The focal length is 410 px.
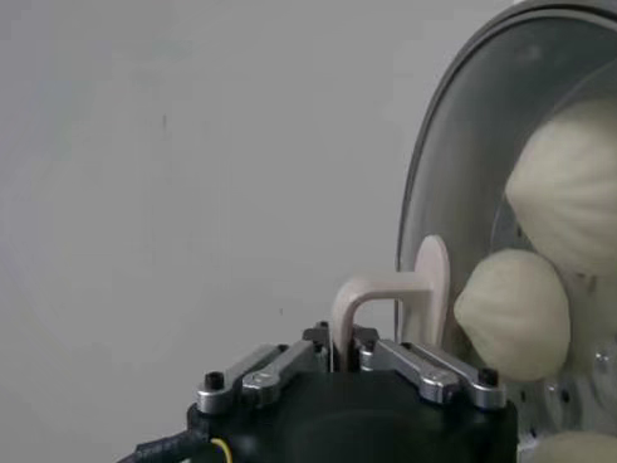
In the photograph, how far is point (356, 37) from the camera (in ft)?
1.560

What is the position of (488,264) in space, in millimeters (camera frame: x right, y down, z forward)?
(117, 22, 265)

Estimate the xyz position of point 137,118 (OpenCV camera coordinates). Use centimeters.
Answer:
(-20.2, -13.3, 49.2)

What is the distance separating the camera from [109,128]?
0.496m

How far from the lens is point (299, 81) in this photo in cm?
48.2

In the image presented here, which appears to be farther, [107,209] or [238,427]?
[107,209]

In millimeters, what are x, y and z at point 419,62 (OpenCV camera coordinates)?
(129, -197, 479)

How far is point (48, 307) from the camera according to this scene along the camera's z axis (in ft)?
1.714

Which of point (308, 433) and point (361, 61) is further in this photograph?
point (361, 61)

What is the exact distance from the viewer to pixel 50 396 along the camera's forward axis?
533mm

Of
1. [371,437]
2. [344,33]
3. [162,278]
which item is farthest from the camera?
[162,278]

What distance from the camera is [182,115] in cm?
48.8

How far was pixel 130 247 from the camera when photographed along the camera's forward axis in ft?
1.675

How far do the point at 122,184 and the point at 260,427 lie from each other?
0.437 m

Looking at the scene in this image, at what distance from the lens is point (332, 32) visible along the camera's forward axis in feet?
1.557

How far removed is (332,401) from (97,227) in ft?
1.488

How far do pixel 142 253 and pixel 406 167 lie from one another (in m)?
0.338

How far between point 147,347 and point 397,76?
0.452m

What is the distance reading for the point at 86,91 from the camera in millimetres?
490

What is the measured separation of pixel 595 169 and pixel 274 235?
1.221ft

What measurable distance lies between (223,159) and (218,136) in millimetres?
27

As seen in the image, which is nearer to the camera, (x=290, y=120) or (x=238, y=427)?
(x=238, y=427)

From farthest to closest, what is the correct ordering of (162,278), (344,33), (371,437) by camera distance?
(162,278), (344,33), (371,437)
